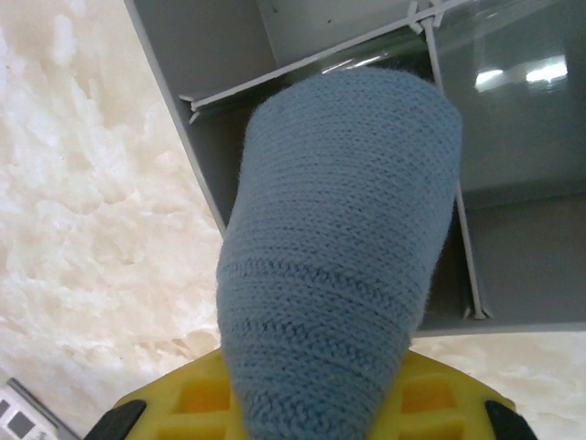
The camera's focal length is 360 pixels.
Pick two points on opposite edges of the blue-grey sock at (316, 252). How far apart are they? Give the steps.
Actual size ≈ 4.0 cm
Endpoints: (227, 234), (429, 277)
Size in pixels = √((429 - 227)² + (277 - 234)²) = 207 px
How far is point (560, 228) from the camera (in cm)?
12.5
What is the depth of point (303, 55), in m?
0.158
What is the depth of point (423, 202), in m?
0.066
